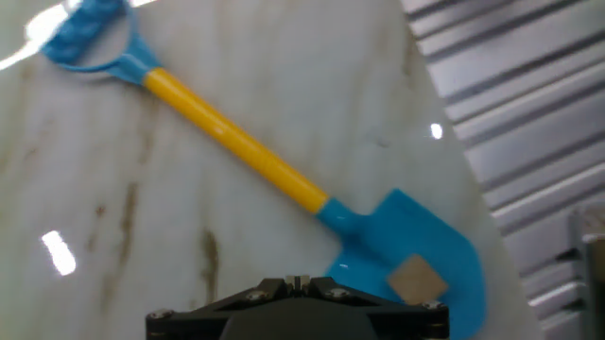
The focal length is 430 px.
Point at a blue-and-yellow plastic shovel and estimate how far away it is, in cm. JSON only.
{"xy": [391, 234], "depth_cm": 33.5}
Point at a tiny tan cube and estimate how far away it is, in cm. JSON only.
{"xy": [417, 282], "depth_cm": 30.9}
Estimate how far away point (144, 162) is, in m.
0.346
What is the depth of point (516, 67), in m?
0.354
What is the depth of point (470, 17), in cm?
35.6
